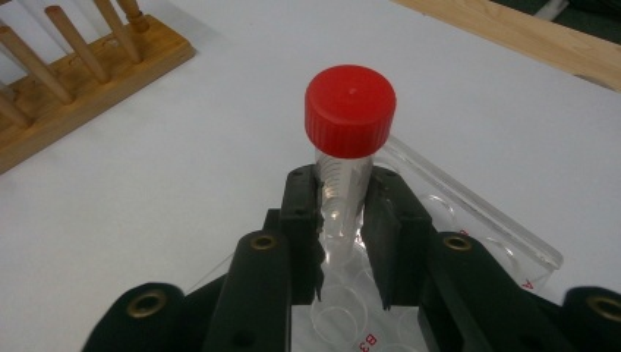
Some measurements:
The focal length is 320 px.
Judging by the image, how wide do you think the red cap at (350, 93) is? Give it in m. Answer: ~0.016 m
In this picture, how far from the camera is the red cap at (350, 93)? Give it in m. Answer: ~0.058 m
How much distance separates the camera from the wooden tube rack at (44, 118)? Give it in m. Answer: ~0.228 m
